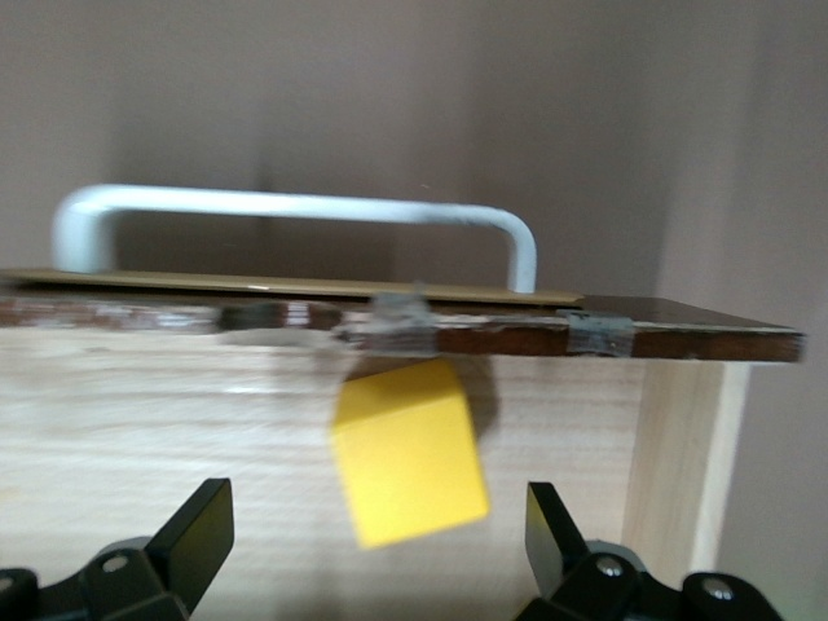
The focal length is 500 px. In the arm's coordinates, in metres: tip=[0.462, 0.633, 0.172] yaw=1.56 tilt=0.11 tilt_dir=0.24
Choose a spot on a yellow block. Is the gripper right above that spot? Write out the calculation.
Yellow block: pixel (406, 449)
Where the gripper would land: (385, 456)
Gap right in the image: about 0.008 m
Gap up in the image: about 0.002 m
Image right, in the arm's axes = (cos(yaw), sin(yaw)) = (cos(1.56), sin(1.56)) = (0.011, 1.000)
Image up, in the arm's axes = (-sin(yaw), cos(yaw)) = (-1.000, 0.011)
Move = gap right * image right + gap up * image up = 0.008 * (0.011, 1.000) + 0.002 * (-1.000, 0.011) = (-0.002, 0.008) m
Goal = tip + move = (0.462, 0.633) + (-0.002, 0.008) = (0.460, 0.641) m
Length of the move = sqrt((-0.002)^2 + 0.008^2) = 0.008 m
Lined up (within 0.02 m)? 0.008 < 0.02, so yes
